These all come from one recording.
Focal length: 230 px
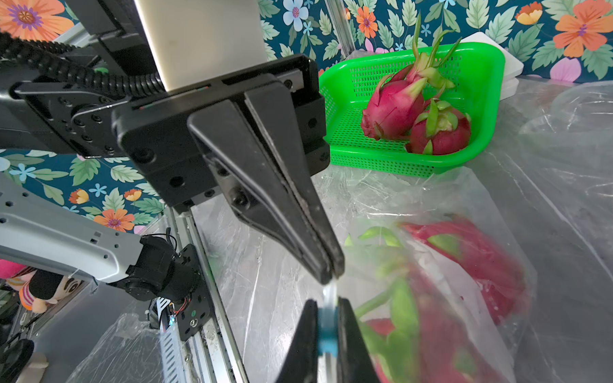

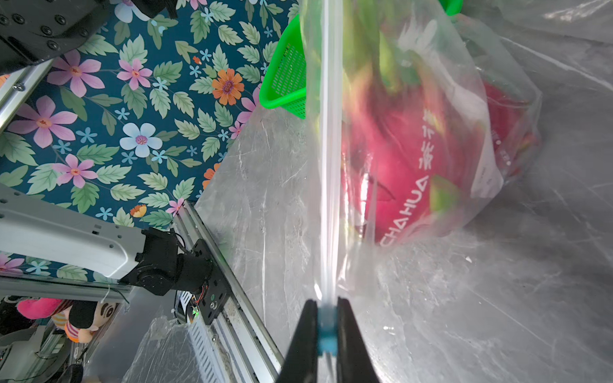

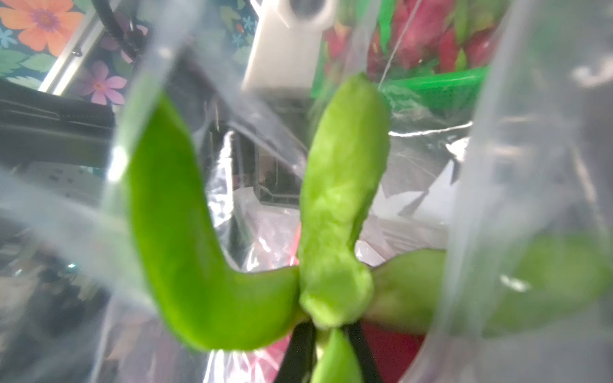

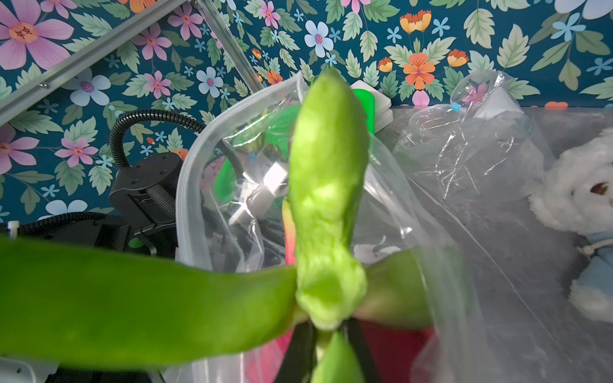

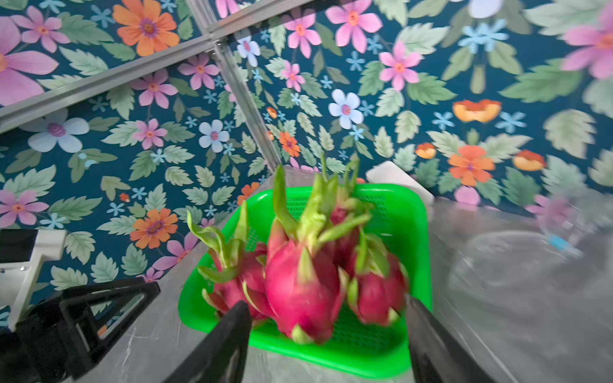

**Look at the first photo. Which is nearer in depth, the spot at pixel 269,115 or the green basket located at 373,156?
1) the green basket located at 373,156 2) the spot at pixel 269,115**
2

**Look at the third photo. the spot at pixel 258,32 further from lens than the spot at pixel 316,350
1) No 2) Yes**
2

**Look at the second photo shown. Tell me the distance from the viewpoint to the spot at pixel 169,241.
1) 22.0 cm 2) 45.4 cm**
2

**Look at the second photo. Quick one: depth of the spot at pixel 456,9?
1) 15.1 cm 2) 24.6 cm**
2

